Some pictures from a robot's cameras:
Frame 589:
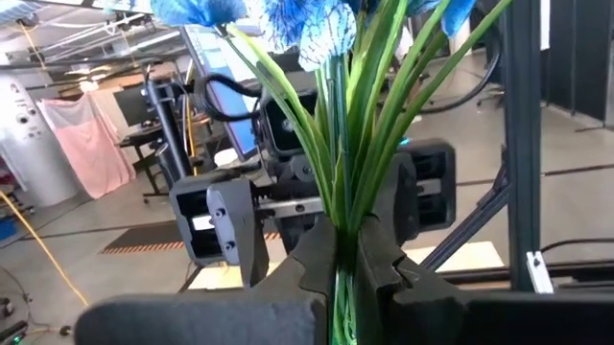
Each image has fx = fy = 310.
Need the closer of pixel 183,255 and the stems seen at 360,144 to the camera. The stems seen at 360,144.
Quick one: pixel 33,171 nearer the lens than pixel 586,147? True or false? False.
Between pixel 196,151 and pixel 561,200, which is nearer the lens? Pixel 196,151.
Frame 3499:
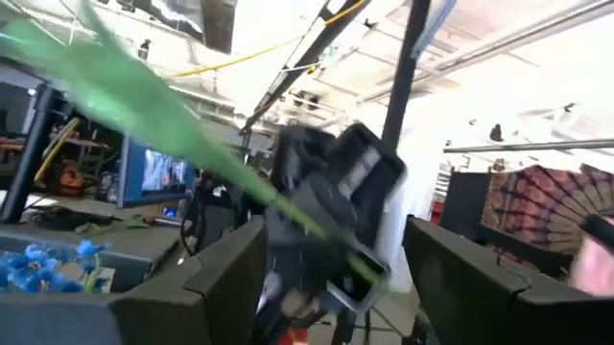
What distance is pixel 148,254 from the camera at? Approx. 0.88 m.
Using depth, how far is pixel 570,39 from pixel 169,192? Approx. 3.69 m.
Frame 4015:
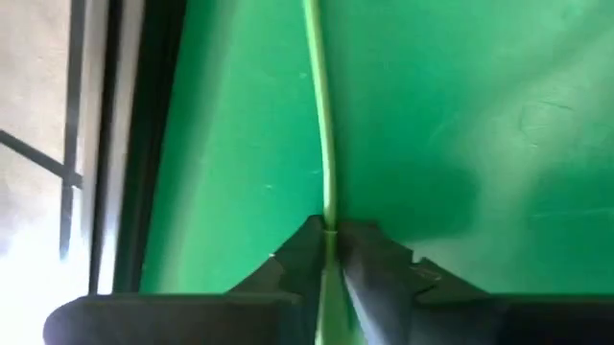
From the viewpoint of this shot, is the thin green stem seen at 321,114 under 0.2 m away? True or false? True.
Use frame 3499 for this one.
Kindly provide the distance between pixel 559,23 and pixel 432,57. Approx. 1.33 m.
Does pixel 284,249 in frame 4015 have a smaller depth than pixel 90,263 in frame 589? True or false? True.
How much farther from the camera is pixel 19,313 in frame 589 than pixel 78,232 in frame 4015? 2.37 m.
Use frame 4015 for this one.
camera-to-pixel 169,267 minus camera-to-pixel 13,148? Approx. -1.30 m.
